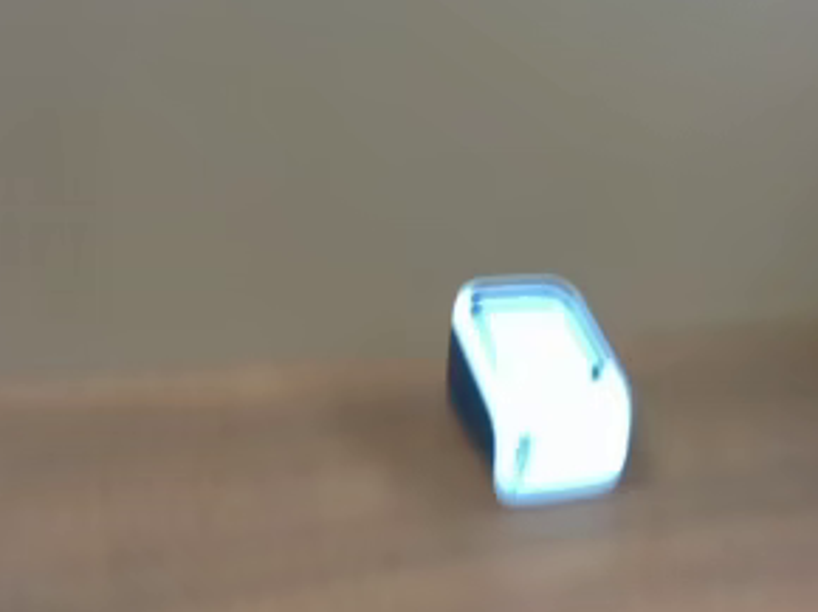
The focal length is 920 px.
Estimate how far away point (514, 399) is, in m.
0.54
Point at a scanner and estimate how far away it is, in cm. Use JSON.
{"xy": [540, 390], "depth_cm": 54.6}
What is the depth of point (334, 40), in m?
0.59
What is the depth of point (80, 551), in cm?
48.7
